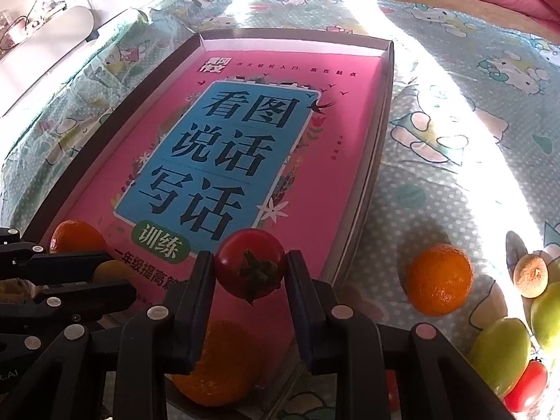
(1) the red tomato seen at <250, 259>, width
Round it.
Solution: 1 inch.
